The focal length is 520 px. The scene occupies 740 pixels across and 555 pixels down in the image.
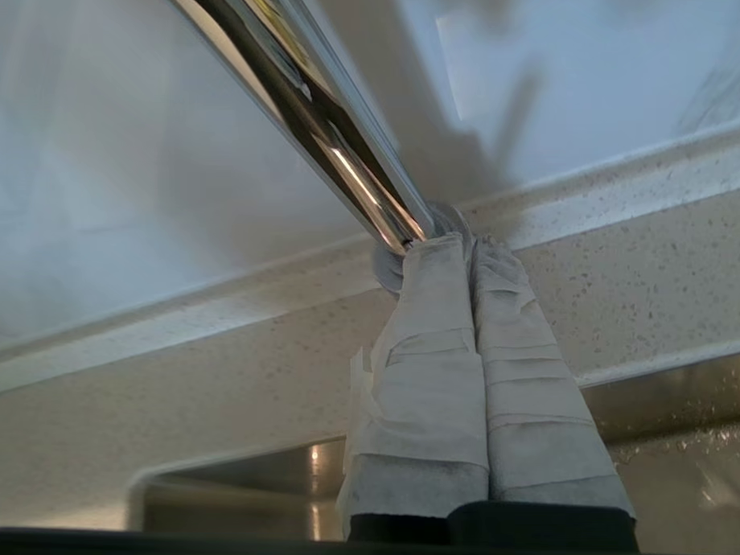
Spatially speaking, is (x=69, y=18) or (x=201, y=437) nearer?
(x=69, y=18)

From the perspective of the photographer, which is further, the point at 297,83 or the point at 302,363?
the point at 302,363

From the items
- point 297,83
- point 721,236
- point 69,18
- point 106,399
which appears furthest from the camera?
point 106,399

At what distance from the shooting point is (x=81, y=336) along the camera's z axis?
0.390 meters

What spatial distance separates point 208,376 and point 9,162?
19.0cm

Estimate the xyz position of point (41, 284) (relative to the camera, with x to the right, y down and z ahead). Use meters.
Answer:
(-0.202, 0.004, 0.335)

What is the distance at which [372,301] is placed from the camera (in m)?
0.351

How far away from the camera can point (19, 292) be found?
0.341 metres

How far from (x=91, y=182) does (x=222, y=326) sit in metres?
0.149

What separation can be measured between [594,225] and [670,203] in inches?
1.76

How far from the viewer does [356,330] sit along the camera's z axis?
1.142 feet

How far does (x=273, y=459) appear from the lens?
14.28 inches

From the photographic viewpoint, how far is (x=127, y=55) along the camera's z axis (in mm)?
200

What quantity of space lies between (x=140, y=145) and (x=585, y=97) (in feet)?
0.667

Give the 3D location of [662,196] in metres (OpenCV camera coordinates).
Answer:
(0.169, -0.047, 0.284)

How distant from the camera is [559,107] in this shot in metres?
0.236

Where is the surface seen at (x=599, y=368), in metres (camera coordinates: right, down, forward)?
(0.130, 0.052, 0.282)

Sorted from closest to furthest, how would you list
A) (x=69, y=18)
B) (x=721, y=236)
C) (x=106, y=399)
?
(x=69, y=18) → (x=721, y=236) → (x=106, y=399)

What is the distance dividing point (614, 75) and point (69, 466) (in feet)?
1.453

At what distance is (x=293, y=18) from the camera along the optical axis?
126 millimetres

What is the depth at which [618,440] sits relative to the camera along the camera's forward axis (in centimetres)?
45.4

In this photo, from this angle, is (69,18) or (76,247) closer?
(69,18)

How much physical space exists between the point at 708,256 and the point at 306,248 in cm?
23.6
